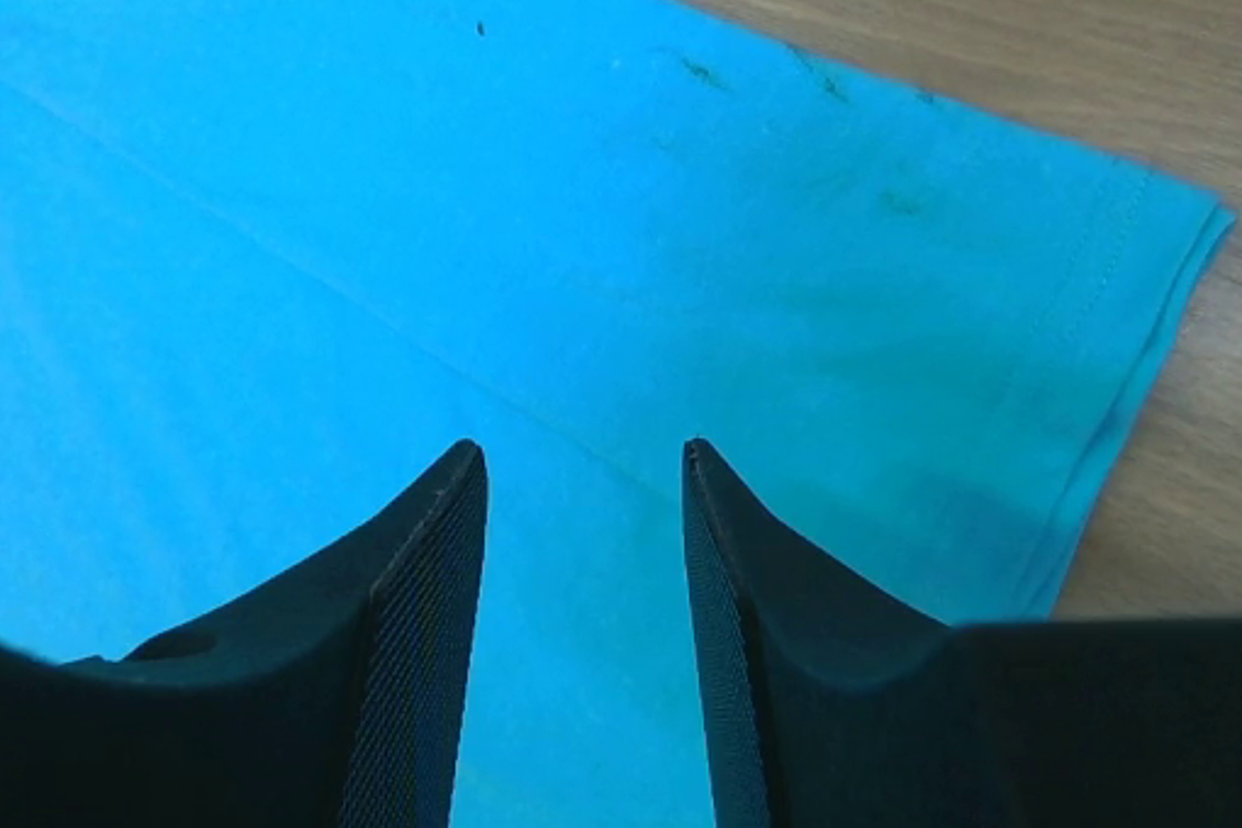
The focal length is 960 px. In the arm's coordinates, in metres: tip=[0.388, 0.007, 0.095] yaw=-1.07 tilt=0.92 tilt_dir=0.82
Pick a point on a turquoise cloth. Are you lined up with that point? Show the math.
Turquoise cloth: at (256, 186)
Spot straight below the gripper: (723, 414)
Error right in the picture ≈ -0.136 m
Error up in the picture ≈ 0.062 m
Picture right, in the arm's axes = (cos(yaw), sin(yaw)) = (cos(-1.07), sin(-1.07)) = (0.480, -0.877)
Picture up, in the arm's axes = (-sin(yaw), cos(yaw)) = (0.877, 0.480)
Move = error right * picture right + error up * picture up = -0.136 * (0.480, -0.877) + 0.062 * (0.877, 0.480) = (-0.011, 0.149) m
Goal = tip + move = (0.388, 0.007) + (-0.011, 0.149) = (0.377, 0.156) m
Length of the move = sqrt((-0.011)^2 + 0.149^2) = 0.149 m
Lined up (within 0.02 m)? 0.149 >= 0.02, so no
